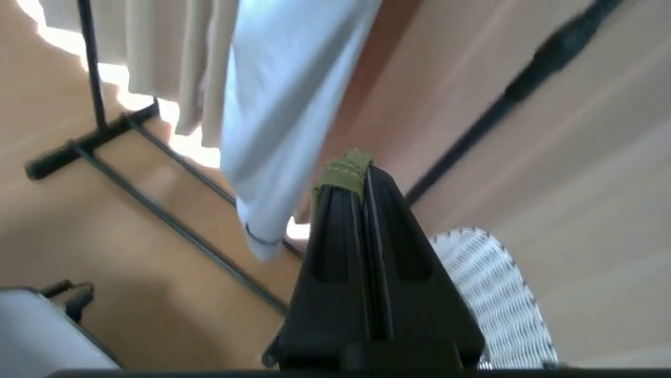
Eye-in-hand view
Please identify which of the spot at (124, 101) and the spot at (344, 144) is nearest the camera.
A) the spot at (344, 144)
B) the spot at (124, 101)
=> A
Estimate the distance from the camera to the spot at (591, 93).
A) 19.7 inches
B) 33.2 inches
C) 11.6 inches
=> A
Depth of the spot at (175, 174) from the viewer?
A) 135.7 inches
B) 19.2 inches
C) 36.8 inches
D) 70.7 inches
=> C
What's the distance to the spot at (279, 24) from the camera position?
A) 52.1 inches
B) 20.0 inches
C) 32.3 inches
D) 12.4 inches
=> D
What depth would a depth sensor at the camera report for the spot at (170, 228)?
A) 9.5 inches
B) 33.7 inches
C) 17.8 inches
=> B
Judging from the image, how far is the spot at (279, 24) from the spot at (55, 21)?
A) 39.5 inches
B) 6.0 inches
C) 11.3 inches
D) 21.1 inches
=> A
